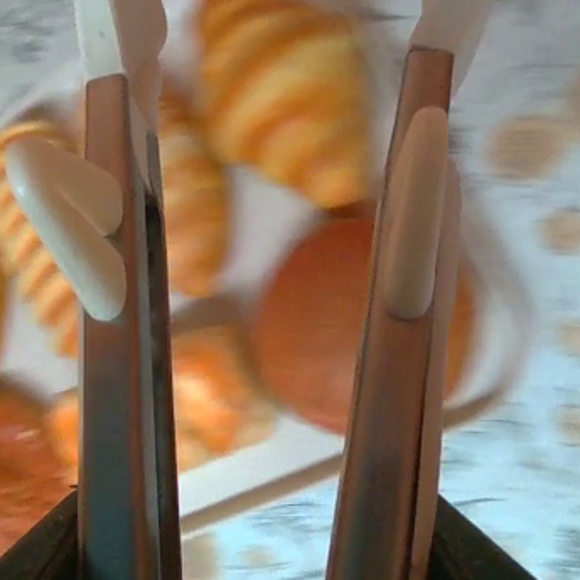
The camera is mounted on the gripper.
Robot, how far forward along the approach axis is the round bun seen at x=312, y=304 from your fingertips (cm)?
around 15.9cm
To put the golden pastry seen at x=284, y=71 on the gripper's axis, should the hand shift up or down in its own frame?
up
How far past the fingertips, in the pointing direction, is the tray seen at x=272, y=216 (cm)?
around 23.3cm
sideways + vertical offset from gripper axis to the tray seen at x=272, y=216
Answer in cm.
1.5cm to the right and 3.8cm down
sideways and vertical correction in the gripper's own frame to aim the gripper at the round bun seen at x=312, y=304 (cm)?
2.8cm to the right and 4.7cm down
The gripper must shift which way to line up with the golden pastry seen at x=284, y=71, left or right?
right
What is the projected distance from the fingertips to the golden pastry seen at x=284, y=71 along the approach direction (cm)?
around 21.6cm
